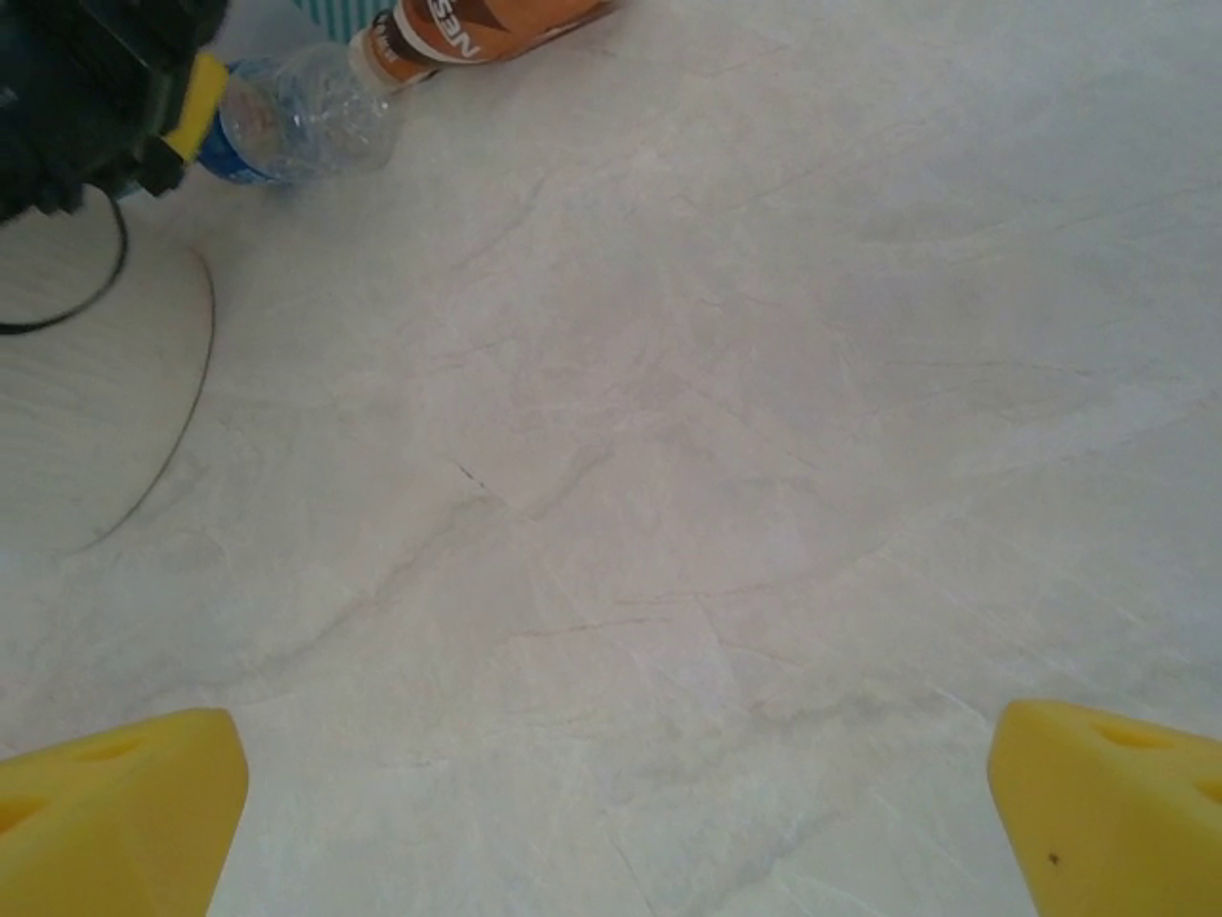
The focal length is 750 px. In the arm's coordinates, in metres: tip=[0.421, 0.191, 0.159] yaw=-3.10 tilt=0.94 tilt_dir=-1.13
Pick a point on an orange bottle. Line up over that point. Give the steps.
Orange bottle: pixel (413, 39)
Going straight down, the gripper lands at: (859, 751)
Gap right in the image ≈ -0.157 m
Gap up in the image ≈ 0.325 m
Image right, in the arm's axes = (cos(yaw), sin(yaw)) = (cos(-3.10), sin(-3.10)) = (-0.999, -0.042)
Image up, in the arm's axes = (-sin(yaw), cos(yaw)) = (0.042, -0.999)
Move = gap right × image right + gap up × image up = -0.157 × (-0.999, -0.042) + 0.325 × (0.042, -0.999) = (0.170, -0.318) m
New position = tip + move = (0.421, 0.191) + (0.170, -0.318) = (0.591, -0.127) m
Distance to move = √(0.170² + (-0.318)²) = 0.361 m
Lined up before moving (within 0.02 m)? 0.361 ≥ 0.02, so no
